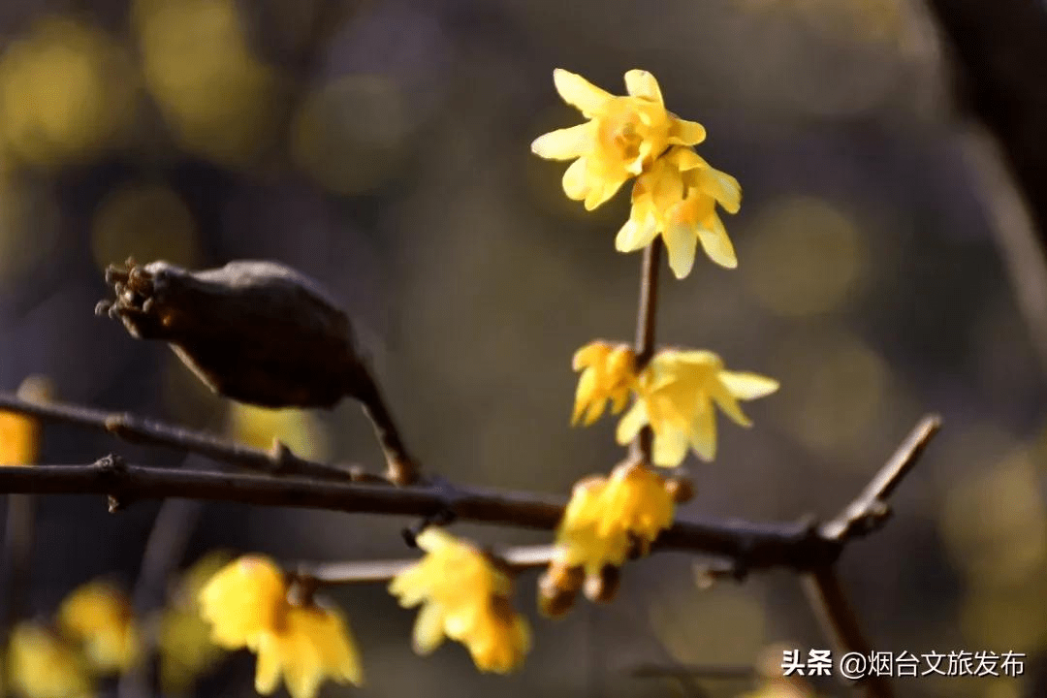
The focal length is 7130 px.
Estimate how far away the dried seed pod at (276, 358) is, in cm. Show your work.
Edge pixels: (94, 308), (418, 470)
True size ≈ 4.6 cm
Size in pixels = √((418 - 94)² + (470 - 308)²) = 362 px
Depth = focal length · true size / size in pixels = 7130 · 4.6 / 362 = 90.6 cm
